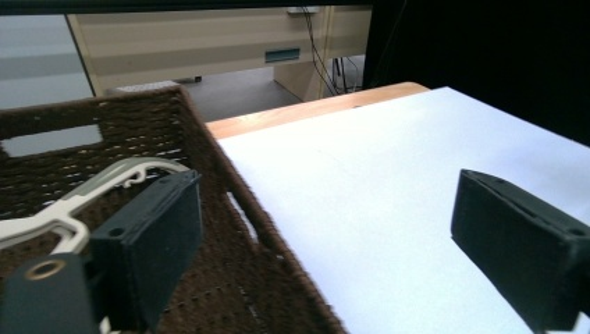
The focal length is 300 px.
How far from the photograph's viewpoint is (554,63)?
2.794ft

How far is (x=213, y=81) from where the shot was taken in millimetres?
2193

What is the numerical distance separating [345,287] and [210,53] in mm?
1395

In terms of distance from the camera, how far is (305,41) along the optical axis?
1.646 m

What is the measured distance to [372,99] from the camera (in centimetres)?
68.6

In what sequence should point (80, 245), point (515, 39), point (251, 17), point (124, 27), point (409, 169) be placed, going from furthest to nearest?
1. point (251, 17)
2. point (124, 27)
3. point (515, 39)
4. point (409, 169)
5. point (80, 245)

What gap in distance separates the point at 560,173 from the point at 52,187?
684 millimetres

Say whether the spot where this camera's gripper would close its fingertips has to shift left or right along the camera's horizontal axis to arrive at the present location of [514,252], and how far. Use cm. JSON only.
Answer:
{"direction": "right", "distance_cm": 4.4}

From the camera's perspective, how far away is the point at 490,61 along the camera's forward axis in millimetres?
1011

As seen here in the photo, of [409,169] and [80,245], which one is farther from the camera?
[409,169]

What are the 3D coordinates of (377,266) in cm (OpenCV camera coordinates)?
(8.3, 10.0, 30.4)

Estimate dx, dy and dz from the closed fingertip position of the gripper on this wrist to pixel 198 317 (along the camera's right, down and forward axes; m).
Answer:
(-0.090, 0.118, 0.136)

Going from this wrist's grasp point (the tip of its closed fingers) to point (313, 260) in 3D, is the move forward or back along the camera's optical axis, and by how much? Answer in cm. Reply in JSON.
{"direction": "forward", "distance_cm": 19.2}

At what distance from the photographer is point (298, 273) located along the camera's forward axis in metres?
0.153

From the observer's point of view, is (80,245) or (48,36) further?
(48,36)

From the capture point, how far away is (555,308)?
0.207 feet

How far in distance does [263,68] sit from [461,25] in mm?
1634

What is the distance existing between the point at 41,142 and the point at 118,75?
16.01 inches

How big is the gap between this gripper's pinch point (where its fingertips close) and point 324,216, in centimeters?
25.0

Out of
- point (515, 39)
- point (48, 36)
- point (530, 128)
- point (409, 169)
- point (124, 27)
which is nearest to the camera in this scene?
point (409, 169)

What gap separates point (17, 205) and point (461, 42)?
1.288m

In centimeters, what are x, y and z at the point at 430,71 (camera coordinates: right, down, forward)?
(56.3, -39.8, 125.1)

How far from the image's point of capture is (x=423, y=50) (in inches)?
49.78

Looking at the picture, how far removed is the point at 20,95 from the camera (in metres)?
1.095

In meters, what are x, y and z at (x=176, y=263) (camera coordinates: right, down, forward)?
(-0.032, 0.026, 0.080)

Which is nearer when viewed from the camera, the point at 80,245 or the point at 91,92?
the point at 80,245
